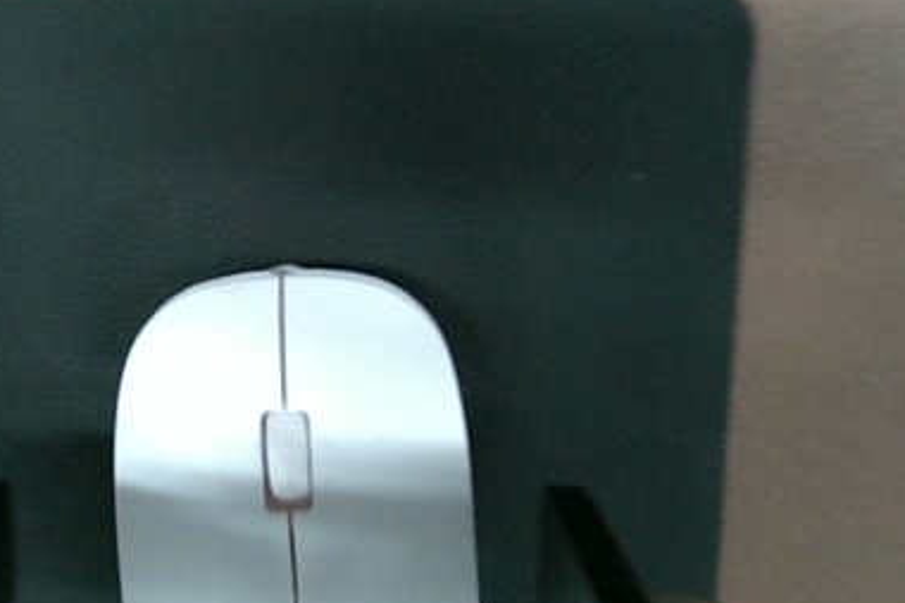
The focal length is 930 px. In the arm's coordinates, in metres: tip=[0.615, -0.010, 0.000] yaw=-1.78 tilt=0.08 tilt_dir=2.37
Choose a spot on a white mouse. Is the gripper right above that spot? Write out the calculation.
White mouse: pixel (291, 513)
Where the gripper would land: (276, 540)
Error right in the picture ≈ 0.005 m
Error up in the picture ≈ 0.012 m
Picture right, in the arm's axes = (cos(yaw), sin(yaw)) = (cos(-1.78), sin(-1.78)) = (-0.208, -0.978)
Picture up, in the arm's axes = (-sin(yaw), cos(yaw)) = (0.978, -0.208)
Move = error right * picture right + error up * picture up = 0.005 * (-0.208, -0.978) + 0.012 * (0.978, -0.208) = (0.011, -0.007) m
New position = tip + move = (0.615, -0.010) + (0.011, -0.007) = (0.626, -0.017) m
Length of the move = sqrt(0.011^2 + (-0.007)^2) = 0.013 m
Lined up (within 0.02 m)? 0.013 < 0.02, so yes
